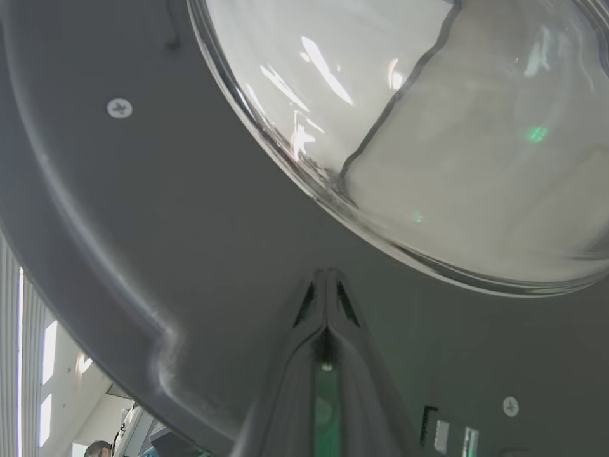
[request] Find the depth of the surface at (210, 104). (in cm) Leave out the unit.
[reply] 10.3
[request] In this picture, how far from the camera is the surface at (431, 352)? (in cm) Leave out the unit.
[reply] 9.8
[request] Compute the norm of the vector from the surface at (96, 317) to the surface at (232, 326). (in cm) Leave out the unit.
[reply] 3.2
